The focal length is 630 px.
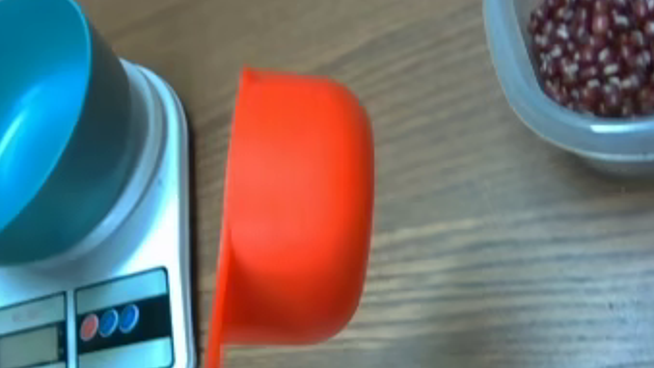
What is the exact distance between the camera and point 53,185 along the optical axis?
0.915ft

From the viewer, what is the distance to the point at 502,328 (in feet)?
0.906

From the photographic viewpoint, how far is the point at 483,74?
32.8 centimetres

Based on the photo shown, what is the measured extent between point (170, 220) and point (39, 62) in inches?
5.67

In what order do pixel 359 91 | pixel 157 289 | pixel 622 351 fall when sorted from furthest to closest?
pixel 359 91, pixel 157 289, pixel 622 351

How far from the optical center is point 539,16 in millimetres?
282

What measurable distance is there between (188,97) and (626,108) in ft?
0.842

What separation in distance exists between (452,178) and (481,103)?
0.041 metres

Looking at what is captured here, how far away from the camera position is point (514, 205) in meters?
0.296

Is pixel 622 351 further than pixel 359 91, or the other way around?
pixel 359 91

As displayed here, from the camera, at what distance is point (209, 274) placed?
34.4 centimetres

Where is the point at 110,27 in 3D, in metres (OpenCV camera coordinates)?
(-0.168, -0.122, 0.470)

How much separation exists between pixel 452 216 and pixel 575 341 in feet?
0.244

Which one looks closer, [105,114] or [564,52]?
[564,52]

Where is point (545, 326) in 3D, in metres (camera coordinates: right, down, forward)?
(0.088, 0.059, 0.270)

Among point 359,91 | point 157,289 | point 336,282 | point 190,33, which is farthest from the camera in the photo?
point 190,33

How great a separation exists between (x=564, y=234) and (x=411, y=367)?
0.283ft

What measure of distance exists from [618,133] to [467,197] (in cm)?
9.5

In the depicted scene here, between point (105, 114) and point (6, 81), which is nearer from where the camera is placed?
point (105, 114)

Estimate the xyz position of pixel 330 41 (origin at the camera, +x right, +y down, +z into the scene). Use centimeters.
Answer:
(0.1, -8.4, 37.7)

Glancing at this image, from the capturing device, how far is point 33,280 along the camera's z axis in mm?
362

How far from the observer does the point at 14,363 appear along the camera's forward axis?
0.349 metres

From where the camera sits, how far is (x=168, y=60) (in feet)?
1.403
